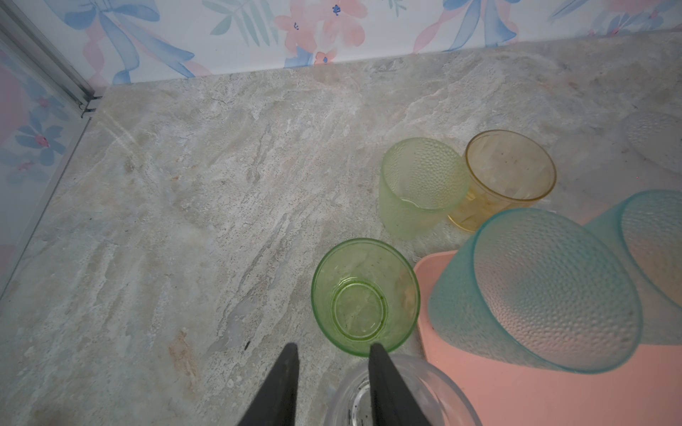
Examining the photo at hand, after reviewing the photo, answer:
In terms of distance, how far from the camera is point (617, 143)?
314 millimetres

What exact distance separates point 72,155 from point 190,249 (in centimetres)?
24.5

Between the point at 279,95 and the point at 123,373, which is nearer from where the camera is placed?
the point at 123,373

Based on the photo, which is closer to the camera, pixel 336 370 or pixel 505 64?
pixel 336 370

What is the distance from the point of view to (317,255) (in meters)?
0.260

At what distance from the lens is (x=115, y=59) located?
0.395 m

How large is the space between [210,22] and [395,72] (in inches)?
11.80

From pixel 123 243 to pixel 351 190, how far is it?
269 mm

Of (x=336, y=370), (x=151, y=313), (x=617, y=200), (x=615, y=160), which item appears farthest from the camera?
(x=615, y=160)

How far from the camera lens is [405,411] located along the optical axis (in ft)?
0.198

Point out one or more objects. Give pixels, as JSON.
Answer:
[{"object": "clear glass", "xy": [425, 387]}]

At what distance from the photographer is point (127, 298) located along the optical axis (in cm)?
24.4

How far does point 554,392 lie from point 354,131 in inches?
12.78

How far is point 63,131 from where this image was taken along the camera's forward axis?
40.1cm

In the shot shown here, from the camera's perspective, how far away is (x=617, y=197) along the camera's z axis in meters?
0.277

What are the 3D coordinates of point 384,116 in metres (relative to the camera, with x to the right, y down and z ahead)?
(0.072, -0.138, 0.349)

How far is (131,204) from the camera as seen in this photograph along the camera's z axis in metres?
0.296

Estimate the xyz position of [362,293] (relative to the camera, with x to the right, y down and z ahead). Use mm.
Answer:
(27, 70, 236)
